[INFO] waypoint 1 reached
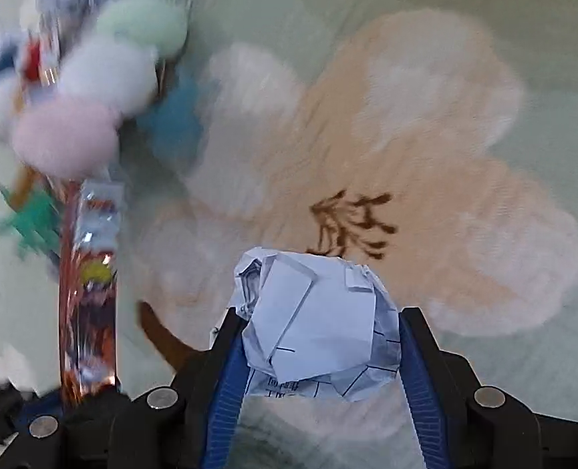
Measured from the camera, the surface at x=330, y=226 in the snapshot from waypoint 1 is 175 mm away.
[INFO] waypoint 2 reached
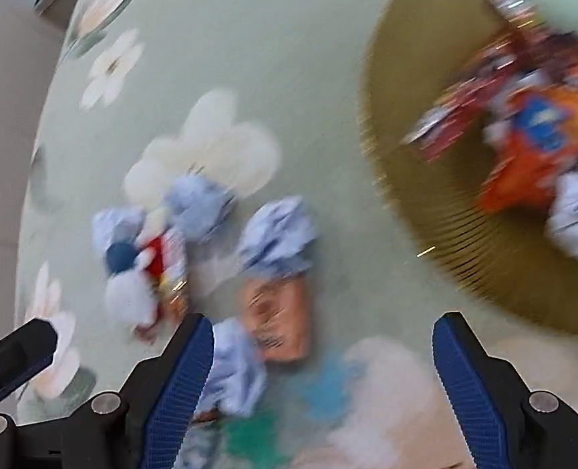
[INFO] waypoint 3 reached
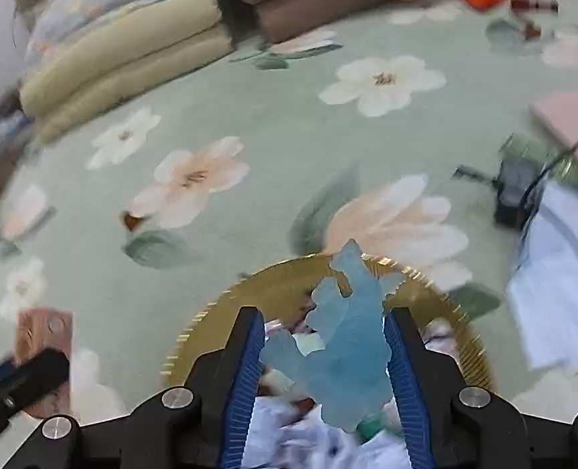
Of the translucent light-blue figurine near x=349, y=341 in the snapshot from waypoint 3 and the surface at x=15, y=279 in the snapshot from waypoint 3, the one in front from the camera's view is the translucent light-blue figurine near x=349, y=341 in the snapshot from waypoint 3.
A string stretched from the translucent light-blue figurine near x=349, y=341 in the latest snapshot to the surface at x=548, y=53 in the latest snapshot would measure 708 mm.
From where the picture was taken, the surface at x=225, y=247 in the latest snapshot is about 518 mm away.
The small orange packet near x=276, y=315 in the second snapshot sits 274 mm from the camera.
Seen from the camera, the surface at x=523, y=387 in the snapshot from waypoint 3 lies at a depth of 295 mm.
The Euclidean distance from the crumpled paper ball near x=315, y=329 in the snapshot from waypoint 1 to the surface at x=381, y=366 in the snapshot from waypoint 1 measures 24 mm.
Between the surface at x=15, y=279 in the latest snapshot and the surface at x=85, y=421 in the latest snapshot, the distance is 381 mm.
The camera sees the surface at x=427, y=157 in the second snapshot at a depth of 228 mm.
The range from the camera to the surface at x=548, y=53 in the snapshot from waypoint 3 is 565 mm.
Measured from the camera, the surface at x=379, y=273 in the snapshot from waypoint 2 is 266 mm away.
